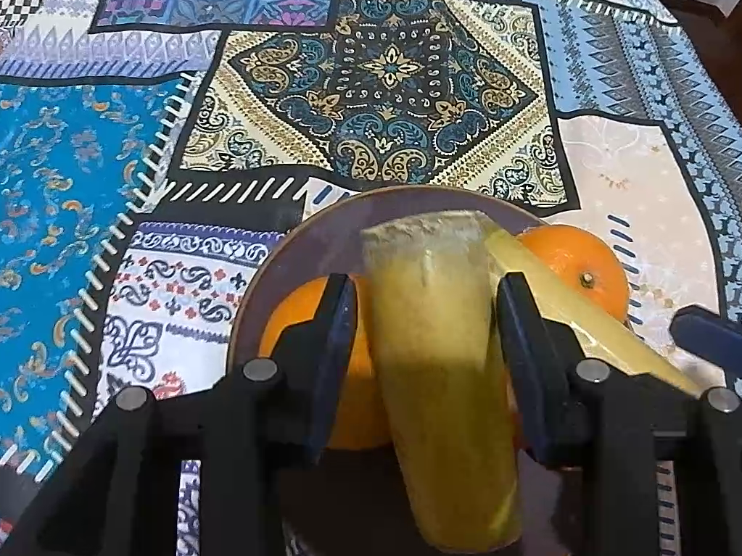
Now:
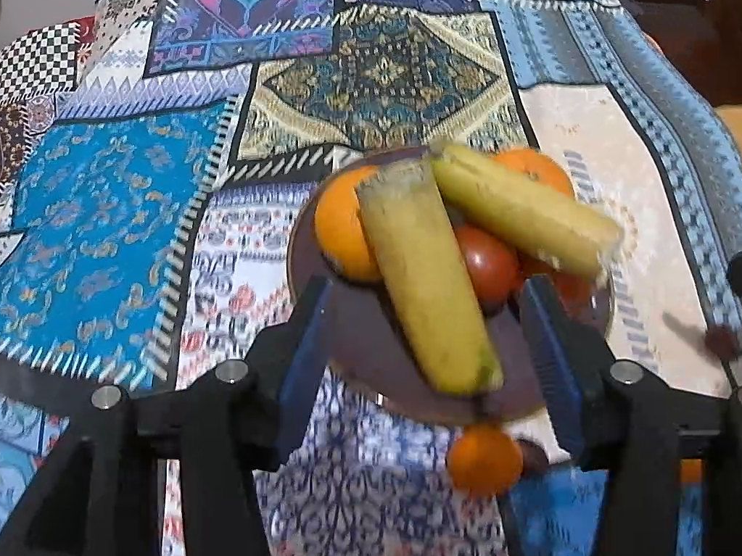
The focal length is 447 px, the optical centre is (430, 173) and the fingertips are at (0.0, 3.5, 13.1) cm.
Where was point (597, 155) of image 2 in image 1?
[646, 224]
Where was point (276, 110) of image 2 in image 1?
[241, 102]
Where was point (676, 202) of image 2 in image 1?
[725, 297]
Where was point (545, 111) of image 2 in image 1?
[589, 153]
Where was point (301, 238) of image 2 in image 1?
[254, 311]
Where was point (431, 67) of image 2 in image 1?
[453, 70]
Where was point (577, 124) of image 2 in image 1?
[626, 176]
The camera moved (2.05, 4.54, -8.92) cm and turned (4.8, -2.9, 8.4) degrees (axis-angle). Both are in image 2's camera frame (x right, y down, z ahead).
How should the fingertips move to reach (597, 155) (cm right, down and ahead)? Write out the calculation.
In image 1: (646, 224)
Lens distortion: too large to triangulate
Depth ≈ 33.0 cm
Right of the camera ≈ 12.9 cm
Down from the camera ≈ -1.4 cm
From the fingertips = (right, down, depth) - fingertips = (12.9, -1.4, 33.0) - (0.0, 3.5, 13.1) = (12.9, -4.9, 19.9) cm
Would closing now pinch that exact spot? no
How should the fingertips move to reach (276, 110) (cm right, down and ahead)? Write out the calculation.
In image 1: (241, 102)
Lens distortion: noticeable, but triangulation still works here
With the camera's turn undone = (241, 102) rotated by (-4.8, 2.9, -8.4) degrees = (263, 167)
Shift in y = 167 - 110 = 57 px
Pixels from centre = 167 - 173 = -6 px
Depth = (focal length · move down - pixels from centre · move ahead) / shift = (447 · 4.54 - (-6) · (-8.92)) / 57 = (2029.38 - 53.52) / 57 = 1975.86 / 57 = 34.7 cm
Right of the camera ≈ -12.6 cm
Down from the camera ≈ -5.1 cm
From the fingertips = (right, down, depth) - fingertips = (-12.6, -5.1, 34.7) - (0.0, 3.5, 13.1) = (-12.6, -8.6, 21.6) cm
Would closing now pinch that exact spot? no
